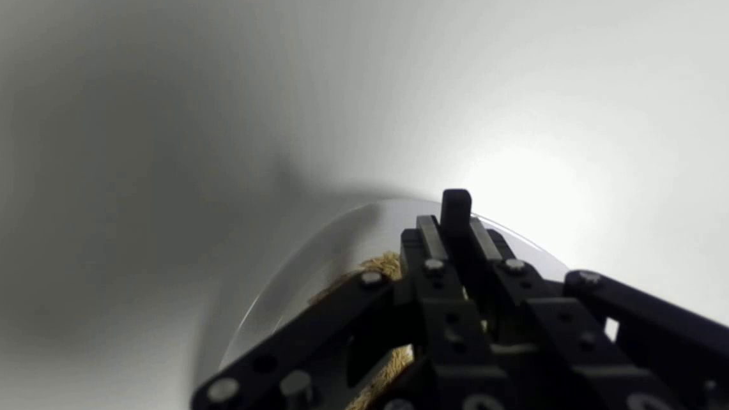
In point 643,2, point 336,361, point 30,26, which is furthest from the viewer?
point 643,2

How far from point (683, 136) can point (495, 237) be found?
0.205 m

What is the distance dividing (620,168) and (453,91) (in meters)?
0.117

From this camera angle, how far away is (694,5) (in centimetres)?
26.4

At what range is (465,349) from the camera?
8.8 centimetres

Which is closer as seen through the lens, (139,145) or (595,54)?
(139,145)

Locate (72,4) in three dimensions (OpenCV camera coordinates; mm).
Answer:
(-153, -105, 228)

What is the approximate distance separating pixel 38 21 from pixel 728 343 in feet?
1.012

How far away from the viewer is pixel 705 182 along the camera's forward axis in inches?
10.93

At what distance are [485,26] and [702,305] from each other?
23.0 centimetres

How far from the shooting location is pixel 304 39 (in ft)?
0.796

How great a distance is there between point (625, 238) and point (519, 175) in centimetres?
8.2

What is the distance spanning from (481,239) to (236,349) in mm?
147

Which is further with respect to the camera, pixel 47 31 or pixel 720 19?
pixel 720 19

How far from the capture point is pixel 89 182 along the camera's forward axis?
0.238m

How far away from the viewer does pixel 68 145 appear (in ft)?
0.771

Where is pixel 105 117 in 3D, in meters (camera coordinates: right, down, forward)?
(-0.140, -0.047, 0.236)

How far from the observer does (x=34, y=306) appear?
0.242m

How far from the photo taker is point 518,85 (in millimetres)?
258

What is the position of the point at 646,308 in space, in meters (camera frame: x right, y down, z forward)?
(0.070, 0.026, 0.108)

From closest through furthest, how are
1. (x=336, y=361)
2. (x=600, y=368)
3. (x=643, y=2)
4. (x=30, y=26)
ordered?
(x=600, y=368) < (x=336, y=361) < (x=30, y=26) < (x=643, y=2)

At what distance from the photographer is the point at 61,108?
0.233m
